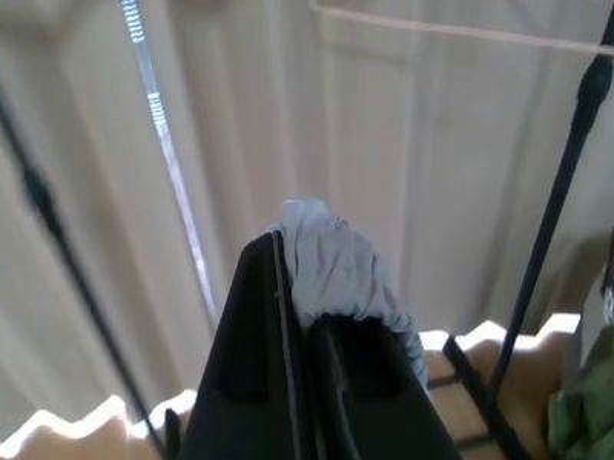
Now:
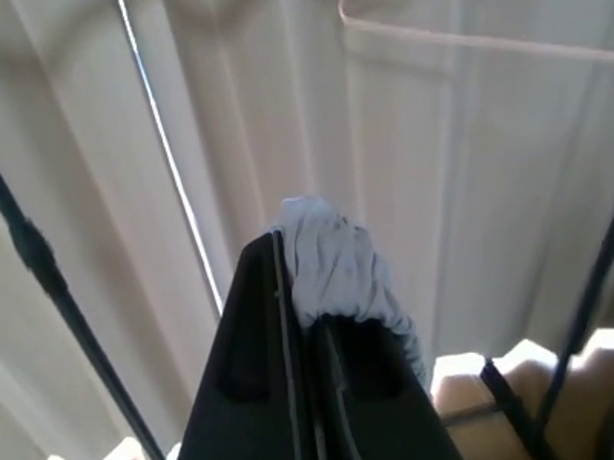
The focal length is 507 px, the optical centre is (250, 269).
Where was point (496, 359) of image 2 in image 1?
[459, 337]
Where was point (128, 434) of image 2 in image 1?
[114, 392]
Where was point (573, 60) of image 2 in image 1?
[523, 55]
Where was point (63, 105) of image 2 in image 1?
[68, 72]
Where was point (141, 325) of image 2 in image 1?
[130, 286]
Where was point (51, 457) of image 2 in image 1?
[39, 411]
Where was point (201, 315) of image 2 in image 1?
[184, 279]
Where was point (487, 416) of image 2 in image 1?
[447, 385]
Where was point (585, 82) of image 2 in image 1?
[534, 75]
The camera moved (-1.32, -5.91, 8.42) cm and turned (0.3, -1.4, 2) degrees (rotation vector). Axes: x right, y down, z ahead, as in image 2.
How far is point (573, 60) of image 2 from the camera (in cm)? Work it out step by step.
Match in image 1: (523, 55)
Lens distortion: small
With the camera's turn undone = (523, 55) rotated by (-0.3, 1.4, -2) degrees = (531, 46)
Parallax in x = 531 − 573 = -42 px
Pixels from centre = 531 − 250 = 281 px
Depth = (focal length × move right − pixels from centre × move ahead) ÷ parallax = (507 × (-1.32) − 281 × 8.42) ÷ (-42) = (-669.24 − 2366.02) ÷ (-42) = -3035.26 ÷ (-42) = 72.3 cm
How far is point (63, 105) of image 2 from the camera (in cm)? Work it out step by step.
Match in image 1: (68, 72)
Lens distortion: small
With the camera's turn undone = (68, 72) rotated by (-0.3, 1.4, -2) degrees = (76, 83)
Parallax in y = 83 − 105 = -22 px
Pixels from centre = 83 − 269 = -186 px
Depth = (focal length × move down − pixels from centre × move ahead) ÷ parallax = (507 × (-5.91) − (-186) × 8.42) ÷ (-22) = (-2996.37 − (-1566.12)) ÷ (-22) = -1430.25 ÷ (-22) = 65.0 cm
